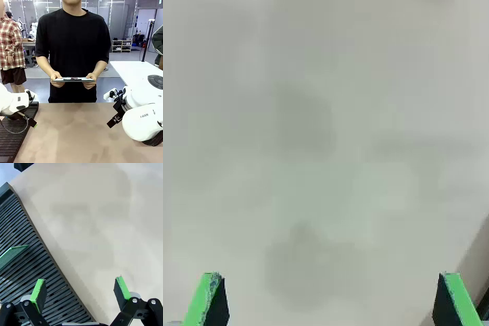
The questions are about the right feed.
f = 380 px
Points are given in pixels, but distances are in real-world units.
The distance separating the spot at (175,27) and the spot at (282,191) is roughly 150 mm.
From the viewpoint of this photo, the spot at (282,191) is 252 mm away.
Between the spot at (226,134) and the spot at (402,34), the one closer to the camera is the spot at (226,134).
